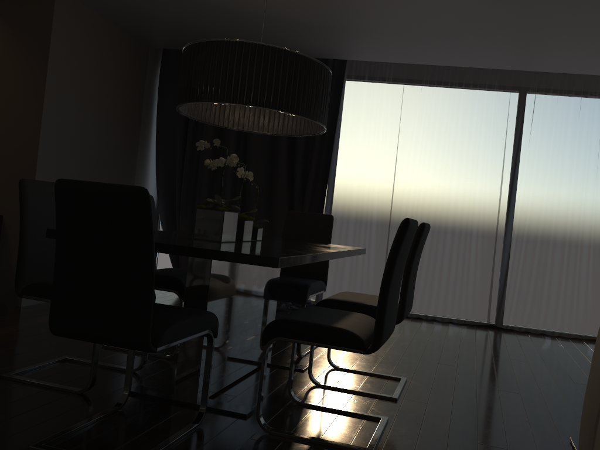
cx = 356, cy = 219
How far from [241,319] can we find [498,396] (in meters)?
1.55

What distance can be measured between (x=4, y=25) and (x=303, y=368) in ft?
11.9

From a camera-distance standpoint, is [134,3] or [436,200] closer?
[134,3]

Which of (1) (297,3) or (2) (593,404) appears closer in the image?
(2) (593,404)

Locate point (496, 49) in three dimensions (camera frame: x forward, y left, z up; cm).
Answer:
(433, -118, 143)

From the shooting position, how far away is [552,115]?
5.18 meters

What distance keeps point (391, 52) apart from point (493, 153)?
4.92 ft

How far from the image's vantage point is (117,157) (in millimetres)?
4991

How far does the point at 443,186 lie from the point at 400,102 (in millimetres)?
991

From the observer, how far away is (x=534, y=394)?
3144mm

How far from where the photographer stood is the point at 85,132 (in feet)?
14.8

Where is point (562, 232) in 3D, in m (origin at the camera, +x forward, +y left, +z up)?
(5.16, -2.06, -0.12)

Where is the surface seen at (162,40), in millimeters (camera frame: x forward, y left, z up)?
(5059, 1903, 1758)

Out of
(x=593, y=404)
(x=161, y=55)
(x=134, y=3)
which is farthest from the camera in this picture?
(x=161, y=55)

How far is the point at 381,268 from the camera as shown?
17.7ft

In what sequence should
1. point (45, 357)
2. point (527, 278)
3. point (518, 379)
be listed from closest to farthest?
point (45, 357), point (518, 379), point (527, 278)

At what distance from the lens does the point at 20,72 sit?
4056 millimetres

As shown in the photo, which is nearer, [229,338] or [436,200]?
[229,338]

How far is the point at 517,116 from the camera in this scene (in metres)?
5.26

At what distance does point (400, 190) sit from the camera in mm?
5413

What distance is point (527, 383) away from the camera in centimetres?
336

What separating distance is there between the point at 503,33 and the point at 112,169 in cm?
372

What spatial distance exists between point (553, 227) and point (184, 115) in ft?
12.6
